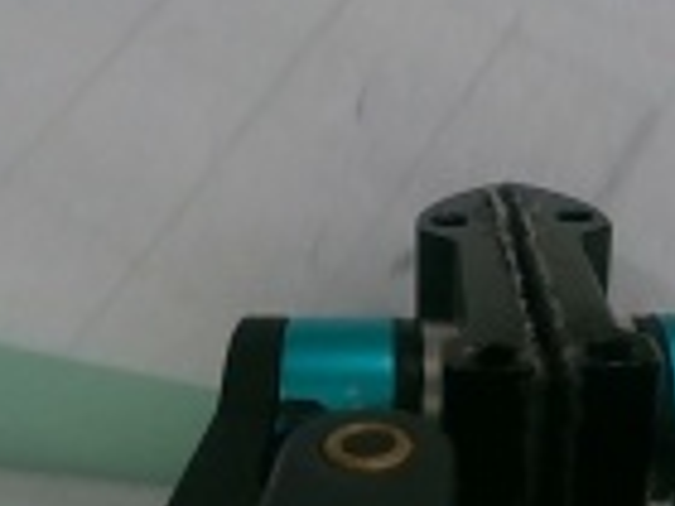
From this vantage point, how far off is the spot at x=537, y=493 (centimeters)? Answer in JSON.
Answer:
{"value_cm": 7.6}
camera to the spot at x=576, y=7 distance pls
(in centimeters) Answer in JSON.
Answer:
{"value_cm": 12.4}
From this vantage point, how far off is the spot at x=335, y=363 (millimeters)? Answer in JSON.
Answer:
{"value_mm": 82}
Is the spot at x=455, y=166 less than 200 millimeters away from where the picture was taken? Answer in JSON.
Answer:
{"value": true}
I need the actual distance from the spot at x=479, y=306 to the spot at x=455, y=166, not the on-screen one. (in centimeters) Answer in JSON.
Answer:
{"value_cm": 4.0}
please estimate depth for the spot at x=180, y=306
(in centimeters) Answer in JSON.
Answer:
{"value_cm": 11.4}
